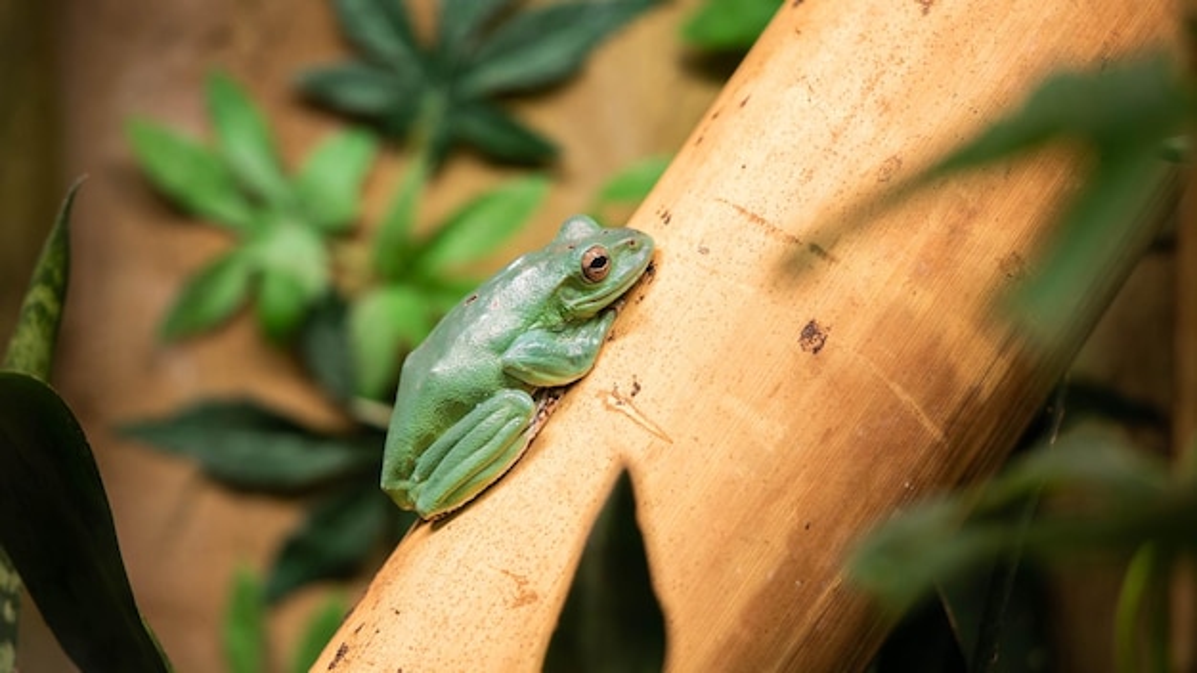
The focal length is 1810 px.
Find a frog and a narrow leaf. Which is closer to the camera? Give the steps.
Frog: pixel (505, 366), depth ≈ 33.3 cm
Narrow leaf: pixel (257, 446), depth ≈ 54.9 cm
Compare the depths: 33.3 < 54.9
Answer: frog
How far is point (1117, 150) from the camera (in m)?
0.17
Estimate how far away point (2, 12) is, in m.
0.56
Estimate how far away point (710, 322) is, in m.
0.28
